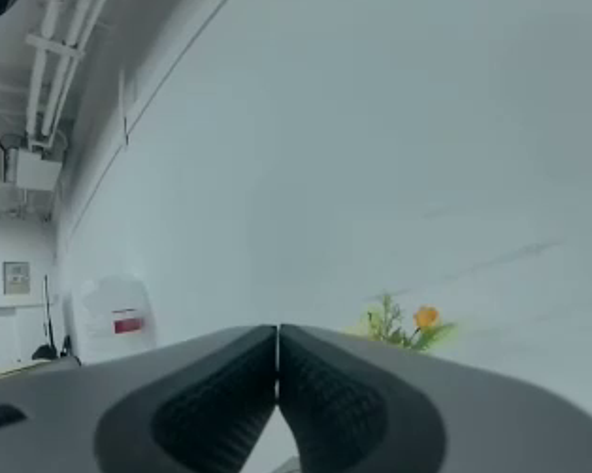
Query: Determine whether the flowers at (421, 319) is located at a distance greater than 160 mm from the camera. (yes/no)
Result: yes
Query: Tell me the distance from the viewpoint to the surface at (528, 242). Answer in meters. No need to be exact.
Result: The surface at (528, 242) sits about 0.36 m away.
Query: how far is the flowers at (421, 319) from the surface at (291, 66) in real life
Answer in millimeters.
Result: Best guess: 612 mm.
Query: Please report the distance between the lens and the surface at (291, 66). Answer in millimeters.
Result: It's 622 mm away.
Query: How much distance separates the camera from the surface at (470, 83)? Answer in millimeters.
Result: Close to 386 mm.
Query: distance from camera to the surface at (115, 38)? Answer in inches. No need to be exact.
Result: The camera is 66 in from the surface at (115, 38).
